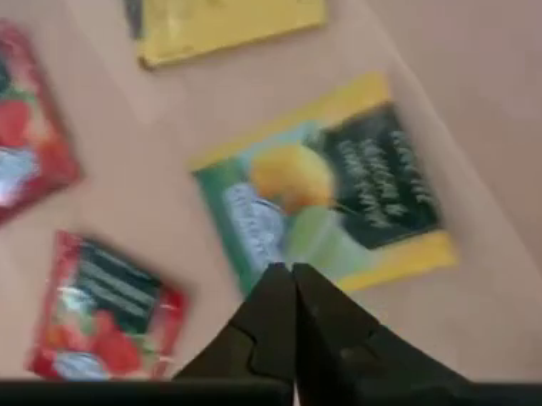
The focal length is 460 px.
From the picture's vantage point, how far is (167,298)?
0.597 ft

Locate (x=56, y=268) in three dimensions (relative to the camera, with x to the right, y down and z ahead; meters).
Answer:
(-0.095, 0.029, 0.199)

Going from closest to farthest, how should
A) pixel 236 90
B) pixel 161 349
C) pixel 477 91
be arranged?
1. pixel 477 91
2. pixel 236 90
3. pixel 161 349

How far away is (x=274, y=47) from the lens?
0.160 m

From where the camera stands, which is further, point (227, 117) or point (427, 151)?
point (227, 117)

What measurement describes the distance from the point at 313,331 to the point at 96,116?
145 mm

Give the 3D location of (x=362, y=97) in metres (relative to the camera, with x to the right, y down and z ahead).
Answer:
(0.029, -0.034, 0.150)

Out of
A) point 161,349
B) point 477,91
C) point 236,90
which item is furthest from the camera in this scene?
point 161,349

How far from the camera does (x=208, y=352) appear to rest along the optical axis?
0.215 feet

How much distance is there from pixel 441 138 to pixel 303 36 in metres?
0.056

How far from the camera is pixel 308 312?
0.083 metres

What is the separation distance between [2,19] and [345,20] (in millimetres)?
150

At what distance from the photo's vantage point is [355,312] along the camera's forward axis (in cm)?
8.2

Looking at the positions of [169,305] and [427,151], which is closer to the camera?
[427,151]

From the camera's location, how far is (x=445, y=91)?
144 mm

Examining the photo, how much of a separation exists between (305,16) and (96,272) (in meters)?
0.130

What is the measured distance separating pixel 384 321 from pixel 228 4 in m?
0.120

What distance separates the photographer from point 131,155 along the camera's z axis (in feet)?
0.601

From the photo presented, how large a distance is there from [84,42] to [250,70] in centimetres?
7.3

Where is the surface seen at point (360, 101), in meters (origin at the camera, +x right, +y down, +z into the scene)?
(0.028, -0.032, 0.151)

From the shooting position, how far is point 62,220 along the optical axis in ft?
0.651

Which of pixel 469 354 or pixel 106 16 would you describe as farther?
pixel 106 16

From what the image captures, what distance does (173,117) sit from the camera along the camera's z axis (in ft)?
0.575
